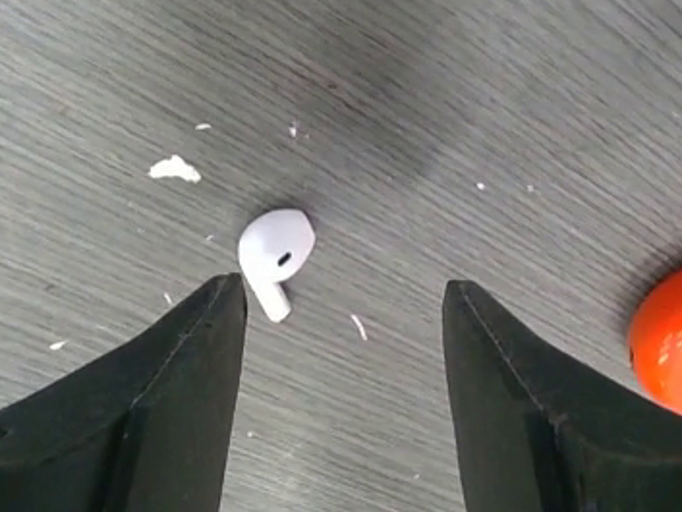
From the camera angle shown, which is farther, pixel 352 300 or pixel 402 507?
pixel 402 507

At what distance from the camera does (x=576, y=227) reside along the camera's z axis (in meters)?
0.18

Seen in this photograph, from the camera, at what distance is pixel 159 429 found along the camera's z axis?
0.298ft

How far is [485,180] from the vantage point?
0.557 feet

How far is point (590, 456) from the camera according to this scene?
0.06 meters

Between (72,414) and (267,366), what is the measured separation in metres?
0.12

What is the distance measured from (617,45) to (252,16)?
7.3 centimetres

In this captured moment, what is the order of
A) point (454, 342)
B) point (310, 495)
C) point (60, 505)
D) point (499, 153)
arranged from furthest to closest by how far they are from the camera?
point (310, 495)
point (499, 153)
point (454, 342)
point (60, 505)

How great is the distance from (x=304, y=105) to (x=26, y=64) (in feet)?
0.18

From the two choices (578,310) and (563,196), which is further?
(578,310)

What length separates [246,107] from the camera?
15.3 centimetres

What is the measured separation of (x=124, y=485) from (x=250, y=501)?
17.6 cm

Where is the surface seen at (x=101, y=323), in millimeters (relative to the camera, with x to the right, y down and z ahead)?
(-59, 16, 190)

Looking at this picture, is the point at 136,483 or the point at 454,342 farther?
the point at 454,342

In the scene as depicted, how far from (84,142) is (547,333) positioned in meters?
0.13

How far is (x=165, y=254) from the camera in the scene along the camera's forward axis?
0.580 ft

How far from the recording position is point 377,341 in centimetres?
20.2

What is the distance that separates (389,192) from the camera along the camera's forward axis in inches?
6.69

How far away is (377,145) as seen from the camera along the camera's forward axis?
162 mm

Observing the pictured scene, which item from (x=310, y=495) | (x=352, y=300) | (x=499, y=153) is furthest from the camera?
(x=310, y=495)

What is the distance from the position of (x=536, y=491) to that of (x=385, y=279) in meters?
0.11

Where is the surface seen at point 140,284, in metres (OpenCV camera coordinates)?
(-0.048, 0.007, 0.182)

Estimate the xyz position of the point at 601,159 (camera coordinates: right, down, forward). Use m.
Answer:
(0.059, -0.022, 0.168)
